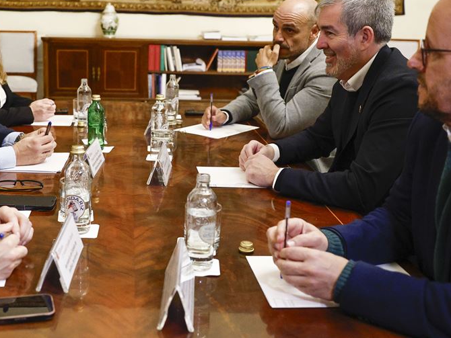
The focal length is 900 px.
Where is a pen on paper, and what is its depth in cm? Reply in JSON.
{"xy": [286, 225], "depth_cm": 166.1}
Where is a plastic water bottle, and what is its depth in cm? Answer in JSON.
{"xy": [200, 223], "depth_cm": 178.0}
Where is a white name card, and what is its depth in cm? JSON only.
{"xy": [179, 285], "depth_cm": 146.4}
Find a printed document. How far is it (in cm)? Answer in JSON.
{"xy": [285, 291], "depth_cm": 160.6}
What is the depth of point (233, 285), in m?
1.631
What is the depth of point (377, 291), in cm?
149.8
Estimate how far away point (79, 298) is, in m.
1.570
